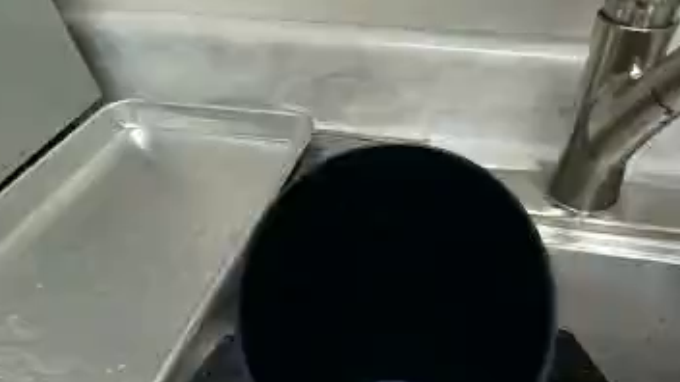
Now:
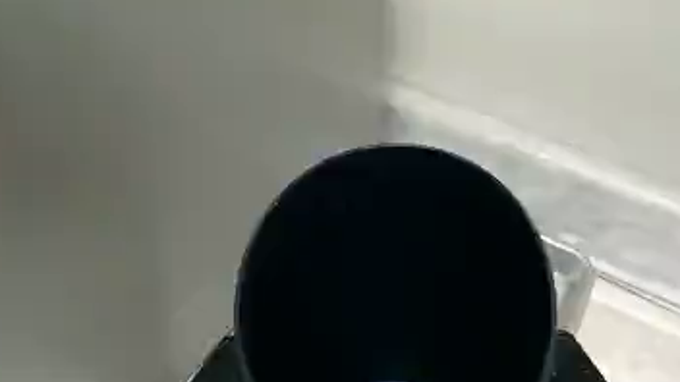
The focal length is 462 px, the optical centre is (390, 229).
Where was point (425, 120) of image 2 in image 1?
[132, 36]
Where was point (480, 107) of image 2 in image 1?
[171, 7]
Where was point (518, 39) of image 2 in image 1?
out of view
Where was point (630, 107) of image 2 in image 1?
out of view
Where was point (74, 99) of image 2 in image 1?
out of view
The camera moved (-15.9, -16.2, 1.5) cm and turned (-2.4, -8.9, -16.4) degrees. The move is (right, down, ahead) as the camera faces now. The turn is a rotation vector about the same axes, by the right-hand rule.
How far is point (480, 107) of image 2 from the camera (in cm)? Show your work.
Match in image 1: (171, 7)
Lens distortion: small
Corrected for the turn = (171, 7) rotated by (2.4, 8.9, 16.4) degrees = (319, -48)
Disparity in x = 319 - 480 = -161 px
Pixels from centre = 319 - 390 = -71 px
Depth = (focal length * move right - pixels from centre * move ahead) / disparity = (462 * (-15.9) - (-71) * 1.5) / (-161) = (-7345.8 - (-106.5)) / (-161) = -7239.3 / (-161) = 45.0 cm
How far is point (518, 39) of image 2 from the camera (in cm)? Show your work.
Match in image 1: out of view, so can't triangulate
Estimated depth: about 39.1 cm
